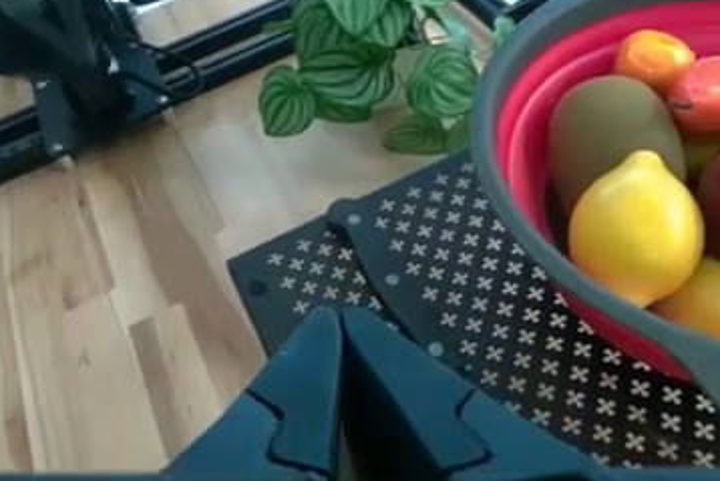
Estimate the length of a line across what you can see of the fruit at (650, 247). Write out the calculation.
Actual size ≈ 4.4 cm
Edge pixels: (594, 184), (682, 284)
Size in pixels = √((682 − 594)² + (284 − 184)²) = 133 px
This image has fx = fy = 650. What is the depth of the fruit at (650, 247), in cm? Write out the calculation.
Depth = focal length × actual size / size in pixels = 650 × 4.4 / 133 = 21.5 cm
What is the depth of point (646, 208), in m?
0.22
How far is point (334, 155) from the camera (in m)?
0.56
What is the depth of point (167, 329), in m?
0.49
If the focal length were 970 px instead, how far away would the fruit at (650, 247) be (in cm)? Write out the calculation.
Depth = focal length × actual size / size in pixels = 970 × 4.4 / 133 = 32.1 cm
